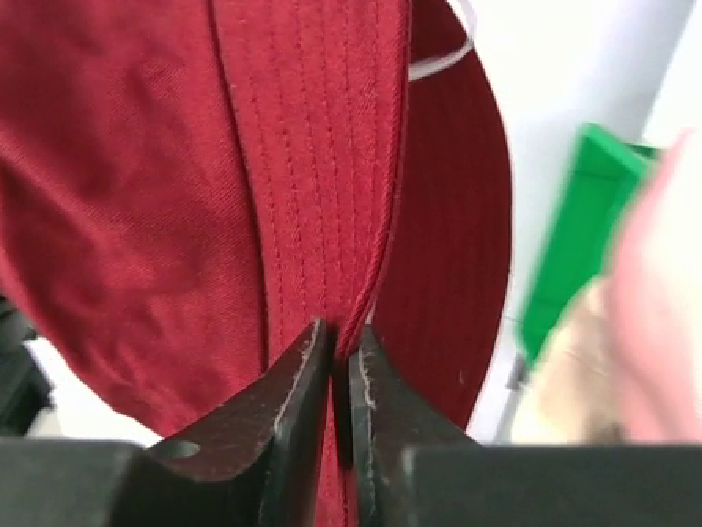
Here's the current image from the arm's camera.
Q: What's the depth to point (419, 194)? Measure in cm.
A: 16.0 cm.
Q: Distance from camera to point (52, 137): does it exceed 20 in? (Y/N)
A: N.
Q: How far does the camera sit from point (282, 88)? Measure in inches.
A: 6.4 in.
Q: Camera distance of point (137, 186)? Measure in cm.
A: 18.3 cm.
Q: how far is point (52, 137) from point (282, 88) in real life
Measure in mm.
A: 73 mm.
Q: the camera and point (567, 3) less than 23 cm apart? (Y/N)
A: N.
